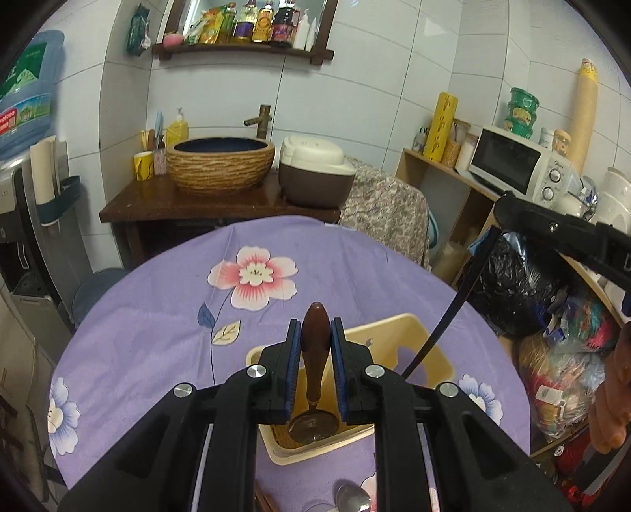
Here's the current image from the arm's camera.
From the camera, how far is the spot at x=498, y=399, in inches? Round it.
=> approx. 11 inches
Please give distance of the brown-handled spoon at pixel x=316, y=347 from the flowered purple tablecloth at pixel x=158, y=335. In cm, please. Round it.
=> approx. 29 centimeters
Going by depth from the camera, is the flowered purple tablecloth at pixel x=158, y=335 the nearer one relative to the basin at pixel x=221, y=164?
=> yes
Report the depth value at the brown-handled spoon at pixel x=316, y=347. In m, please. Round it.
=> approx. 0.12 meters
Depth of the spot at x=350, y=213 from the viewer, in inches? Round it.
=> approx. 31 inches
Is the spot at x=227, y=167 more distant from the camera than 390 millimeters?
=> yes
